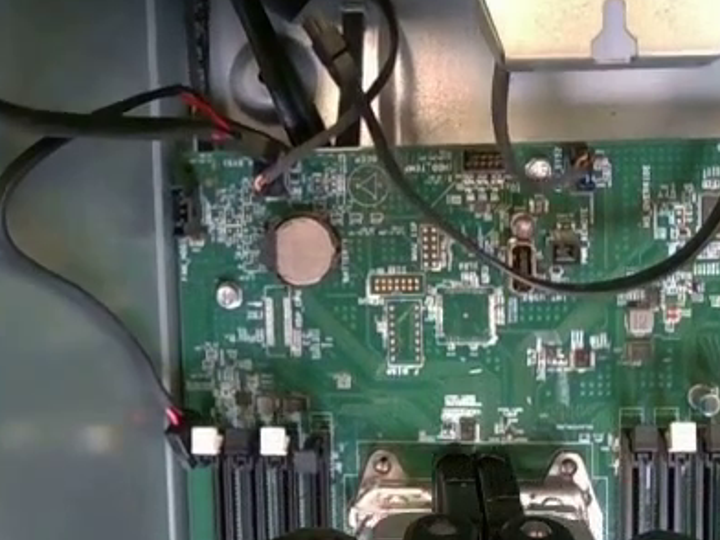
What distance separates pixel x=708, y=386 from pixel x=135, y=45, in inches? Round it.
8 in.

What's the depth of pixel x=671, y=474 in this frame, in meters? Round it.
0.21 m.

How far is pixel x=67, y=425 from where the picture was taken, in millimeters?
175 mm.

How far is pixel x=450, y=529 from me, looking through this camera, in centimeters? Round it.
11 cm.

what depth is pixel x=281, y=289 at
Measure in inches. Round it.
9 in.

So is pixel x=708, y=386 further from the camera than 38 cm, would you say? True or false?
False.

